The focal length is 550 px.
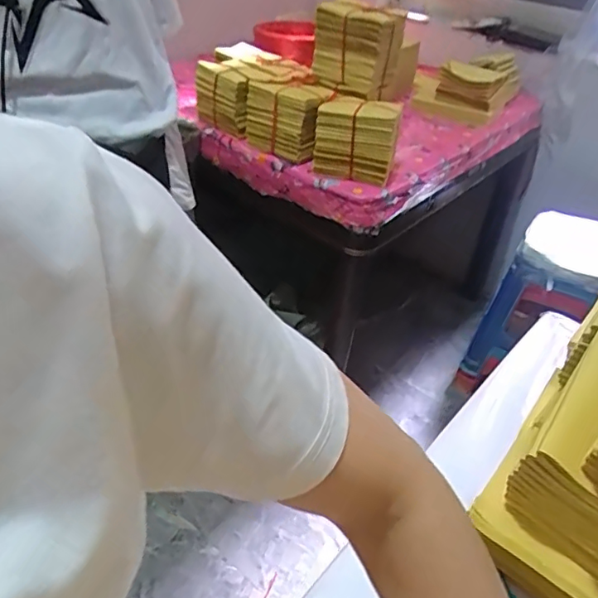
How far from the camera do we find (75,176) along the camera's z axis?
16.6 cm

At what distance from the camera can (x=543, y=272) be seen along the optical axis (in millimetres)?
1579

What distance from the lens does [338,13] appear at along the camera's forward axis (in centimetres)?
116.9

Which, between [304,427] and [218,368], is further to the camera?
[304,427]

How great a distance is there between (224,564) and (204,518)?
134 mm

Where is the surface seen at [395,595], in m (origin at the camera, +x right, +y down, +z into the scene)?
(0.050, 0.154, 0.286)

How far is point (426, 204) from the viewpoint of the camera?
53.53 inches

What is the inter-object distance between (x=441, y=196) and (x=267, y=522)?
101.7cm

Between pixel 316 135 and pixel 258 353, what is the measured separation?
3.452 ft

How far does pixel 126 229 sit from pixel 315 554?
139.1 centimetres

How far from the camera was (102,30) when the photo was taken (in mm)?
893

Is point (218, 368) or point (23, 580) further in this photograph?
point (218, 368)

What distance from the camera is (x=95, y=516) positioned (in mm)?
167

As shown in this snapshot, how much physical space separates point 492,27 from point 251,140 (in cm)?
105.1

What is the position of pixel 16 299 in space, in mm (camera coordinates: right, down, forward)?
(-79, 0, 155)

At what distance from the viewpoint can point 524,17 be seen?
5.544 ft

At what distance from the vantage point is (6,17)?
2.701 feet

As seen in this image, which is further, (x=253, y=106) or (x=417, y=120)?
(x=417, y=120)

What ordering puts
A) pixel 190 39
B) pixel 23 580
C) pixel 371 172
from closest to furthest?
pixel 23 580 → pixel 371 172 → pixel 190 39

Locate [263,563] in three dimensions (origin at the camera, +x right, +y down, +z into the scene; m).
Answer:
(-0.087, 0.655, 1.365)

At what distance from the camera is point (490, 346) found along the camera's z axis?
5.904 feet

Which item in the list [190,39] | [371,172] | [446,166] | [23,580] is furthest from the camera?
[190,39]

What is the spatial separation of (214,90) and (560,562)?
1.230m
